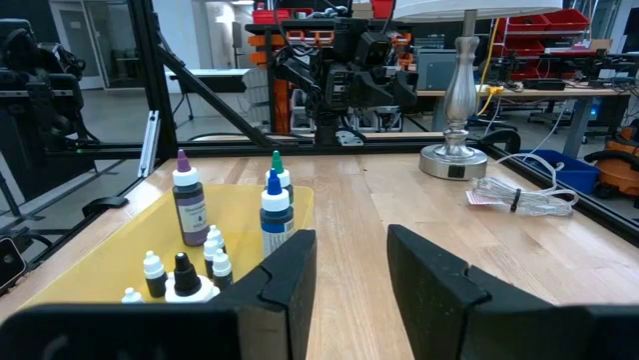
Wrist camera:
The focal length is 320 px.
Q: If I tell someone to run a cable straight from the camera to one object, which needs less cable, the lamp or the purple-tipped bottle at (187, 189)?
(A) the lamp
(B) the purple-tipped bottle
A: (B)
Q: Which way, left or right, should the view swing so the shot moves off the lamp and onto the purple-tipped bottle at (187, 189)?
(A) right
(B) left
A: (B)
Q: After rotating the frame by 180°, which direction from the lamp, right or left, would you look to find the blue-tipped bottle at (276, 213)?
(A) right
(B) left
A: (A)
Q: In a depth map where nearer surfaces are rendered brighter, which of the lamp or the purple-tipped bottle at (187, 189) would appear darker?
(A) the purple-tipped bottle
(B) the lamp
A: (B)
